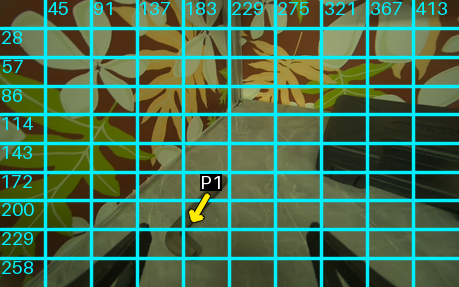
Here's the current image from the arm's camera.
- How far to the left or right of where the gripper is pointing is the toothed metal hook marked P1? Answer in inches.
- 1.9 inches left
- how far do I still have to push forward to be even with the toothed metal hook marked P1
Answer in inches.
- Approximately 3.6 inches
